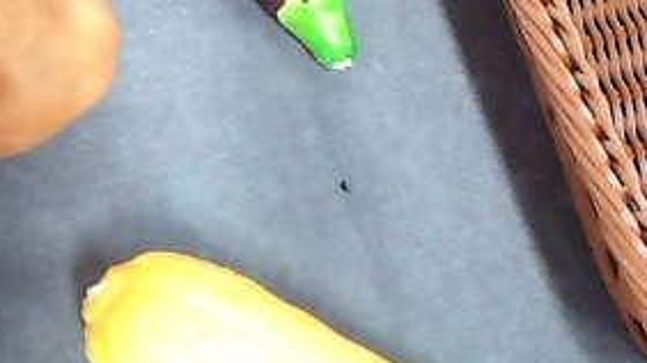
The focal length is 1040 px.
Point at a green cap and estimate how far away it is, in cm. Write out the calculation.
Position in the image: (315, 12)
Endpoints: (285, 27), (346, 14)
Size in pixels = √((346 − 285)² + (27 − 14)²) = 62 px
Real size ≈ 2.1 cm
Distance = focal length × real size / size in pixels = 1040 × 2.1 / 62 = 35.2 cm
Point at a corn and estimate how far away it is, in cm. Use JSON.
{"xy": [191, 341], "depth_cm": 26.7}
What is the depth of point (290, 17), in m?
0.34
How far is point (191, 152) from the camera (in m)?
0.33
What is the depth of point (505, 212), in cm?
35.5
